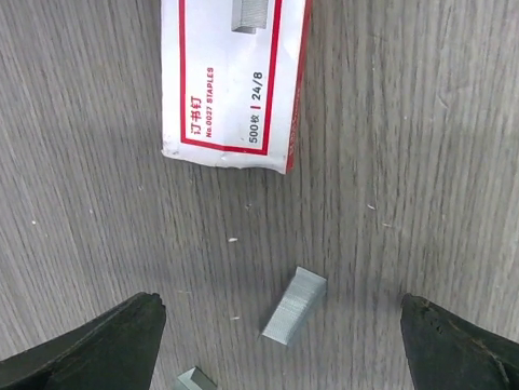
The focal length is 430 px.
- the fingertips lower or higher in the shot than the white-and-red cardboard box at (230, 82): lower
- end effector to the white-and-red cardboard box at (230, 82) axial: 2.7 centimeters
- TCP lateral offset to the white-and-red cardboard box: 1.3 centimeters left
